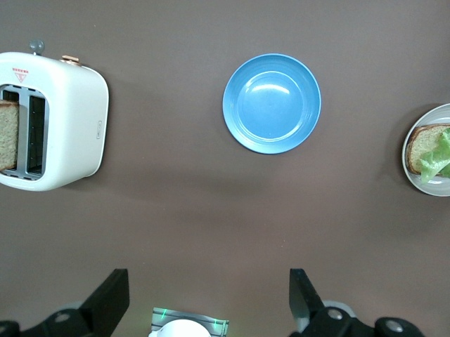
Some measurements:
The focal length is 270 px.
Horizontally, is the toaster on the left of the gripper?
Yes
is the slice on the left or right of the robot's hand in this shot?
left
